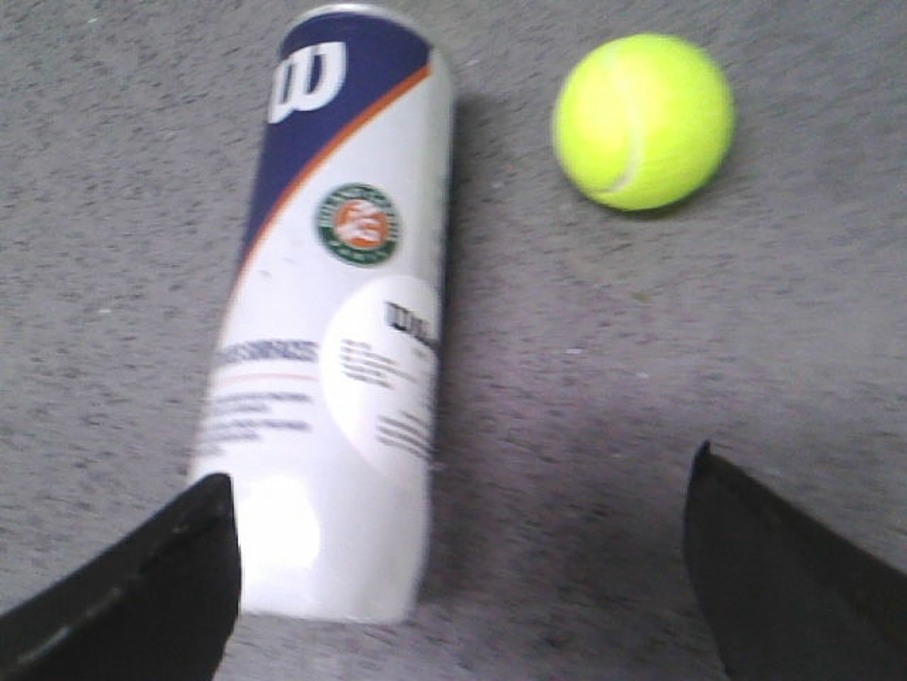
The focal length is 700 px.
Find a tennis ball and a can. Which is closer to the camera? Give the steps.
Tennis ball: pixel (644, 109), depth ≈ 25.1 cm
Can: pixel (319, 414), depth ≈ 19.9 cm
Compare the depths: 19.9 < 25.1
Closer: can
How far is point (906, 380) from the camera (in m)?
0.262
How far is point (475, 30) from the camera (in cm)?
34.8
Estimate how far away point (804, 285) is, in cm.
28.0
